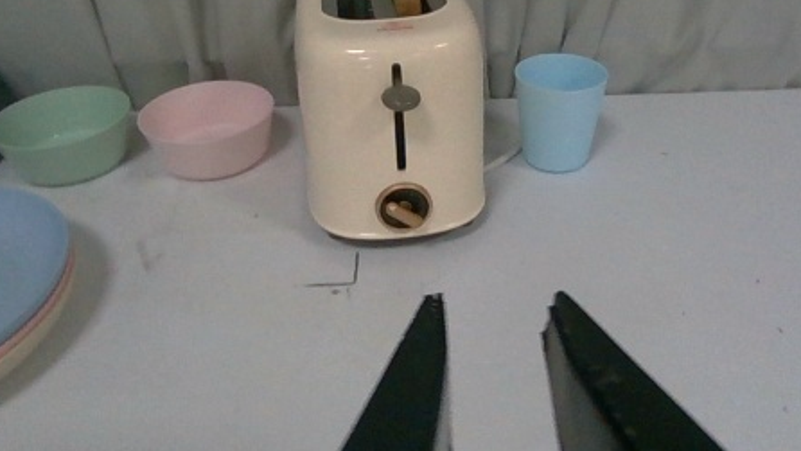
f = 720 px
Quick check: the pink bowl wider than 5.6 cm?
yes

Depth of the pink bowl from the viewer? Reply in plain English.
From the lens, the pink bowl is about 59.4 cm away.

